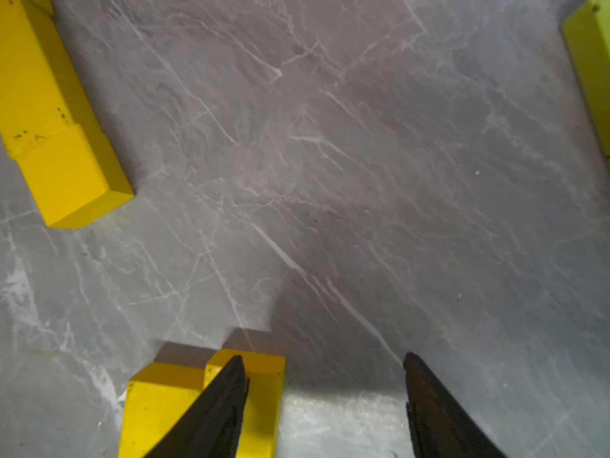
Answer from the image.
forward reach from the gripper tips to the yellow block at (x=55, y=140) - 4.5 centimeters
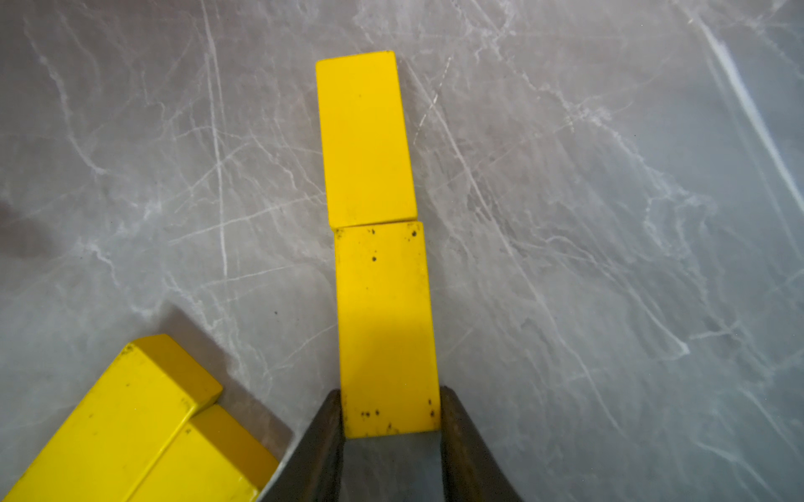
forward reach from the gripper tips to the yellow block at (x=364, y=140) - 4.5 centimeters
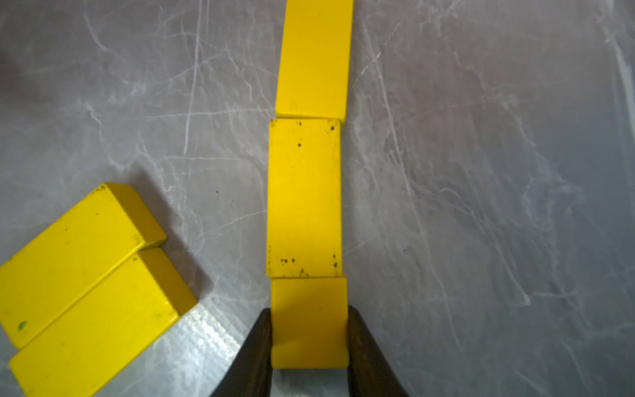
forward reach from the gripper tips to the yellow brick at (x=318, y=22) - 6.4 centimeters
